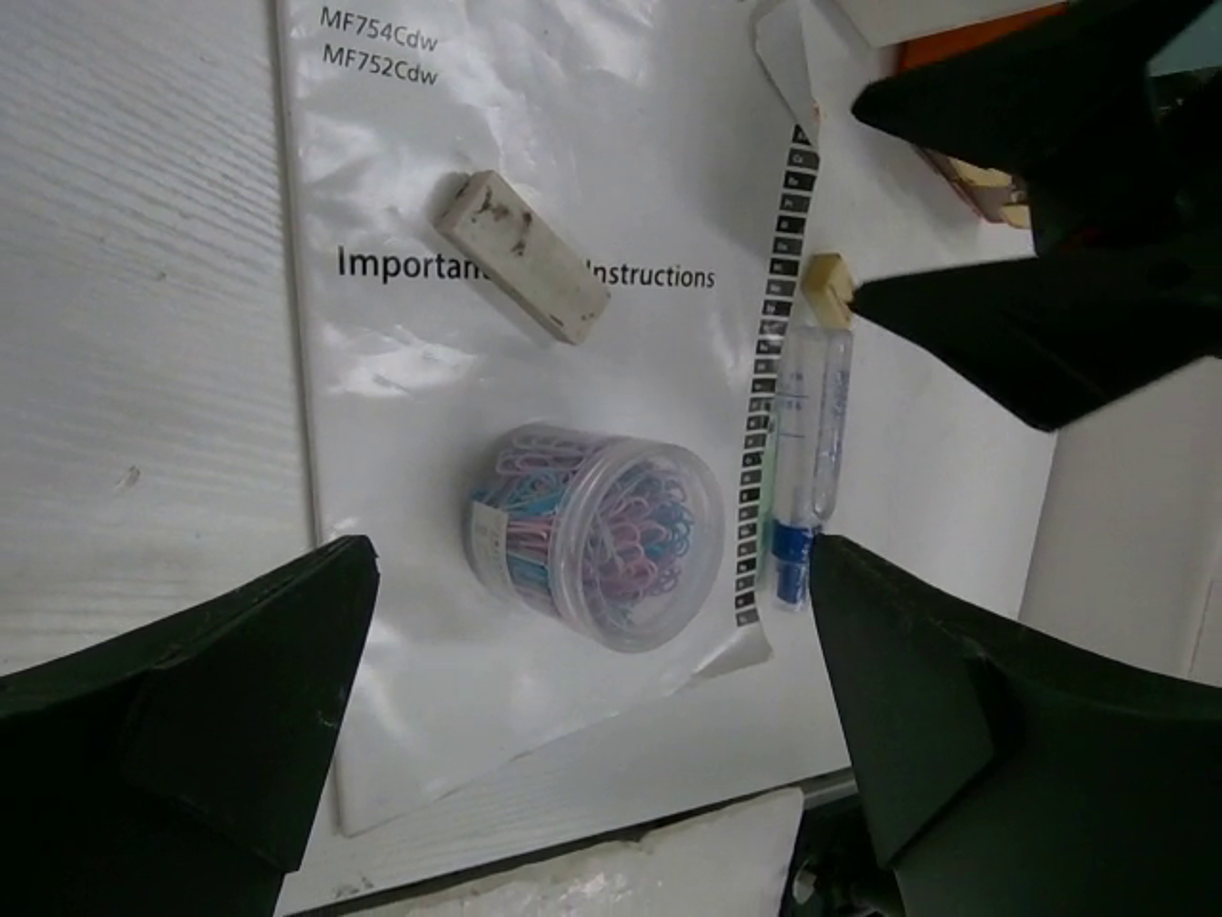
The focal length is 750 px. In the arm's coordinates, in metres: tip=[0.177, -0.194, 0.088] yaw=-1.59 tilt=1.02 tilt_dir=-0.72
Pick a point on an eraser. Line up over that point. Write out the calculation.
Eraser: pixel (489, 224)
Going straight down, the gripper lands at: (376, 491)
Gap right in the picture ~ 0.032 m
Gap up in the picture ~ 0.072 m
Picture right, in the arm's axes = (cos(yaw), sin(yaw)) = (cos(-1.59), sin(-1.59)) = (-0.019, -1.000)
Picture up, in the arm's axes = (-sin(yaw), cos(yaw)) = (1.000, -0.019)
Move = gap right * picture right + gap up * picture up = 0.032 * (-0.019, -1.000) + 0.072 * (1.000, -0.019) = (0.071, -0.033) m
New position = tip + move = (0.177, -0.194) + (0.071, -0.033) = (0.248, -0.227) m
Distance to move = sqrt(0.071**2 + (-0.033)**2) = 0.078 m
Lined up to begin with (within 0.02 m)? 0.078 >= 0.02, so no
